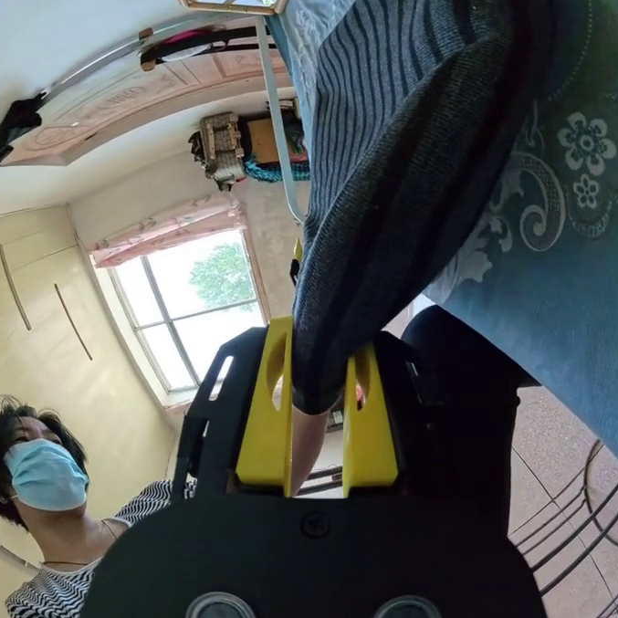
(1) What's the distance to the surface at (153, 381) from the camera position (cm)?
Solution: 430.9 cm or so.
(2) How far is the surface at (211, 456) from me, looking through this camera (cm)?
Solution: The depth is 6.1 cm.
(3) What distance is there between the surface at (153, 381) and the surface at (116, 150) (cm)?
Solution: My estimate is 396.2 cm.
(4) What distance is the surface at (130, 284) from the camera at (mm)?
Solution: Looks like 3661 mm.
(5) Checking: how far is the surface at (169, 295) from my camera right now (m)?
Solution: That's 3.834 m.
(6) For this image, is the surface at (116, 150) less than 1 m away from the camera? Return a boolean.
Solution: False
